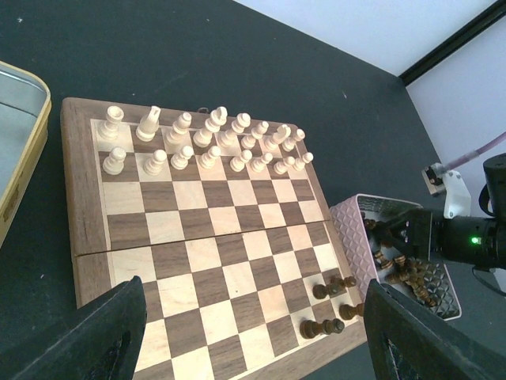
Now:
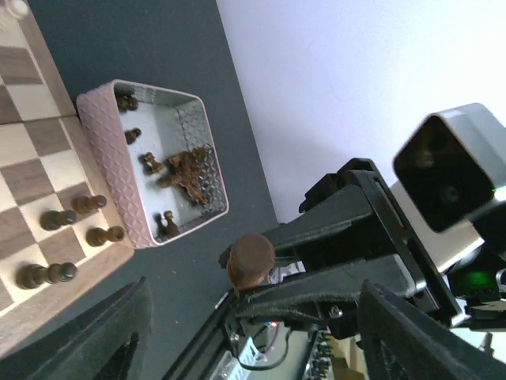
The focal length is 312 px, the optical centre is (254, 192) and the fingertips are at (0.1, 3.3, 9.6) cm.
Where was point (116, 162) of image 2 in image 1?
[358, 254]
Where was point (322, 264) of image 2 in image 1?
out of view
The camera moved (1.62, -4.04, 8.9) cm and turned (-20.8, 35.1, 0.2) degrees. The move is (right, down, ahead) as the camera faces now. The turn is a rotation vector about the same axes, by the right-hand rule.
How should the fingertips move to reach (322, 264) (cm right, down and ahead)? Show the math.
In image 1: out of view, so can't triangulate
Depth by eye ≈ 19.0 cm
Right of the camera = (x - centre x) × depth / focal length = (322 - 254) × 19.0 / 312 = 4.1 cm
Down from the camera = (y - centre y) × depth / focal length = (264 - 192) × 19.0 / 312 = 4.4 cm
From the fingertips = (right, down, depth) - fingertips = (4.1, 4.4, 19.0) - (0.1, 3.3, 9.6) = (4.0, 1.1, 9.4) cm
Between the fingers? no
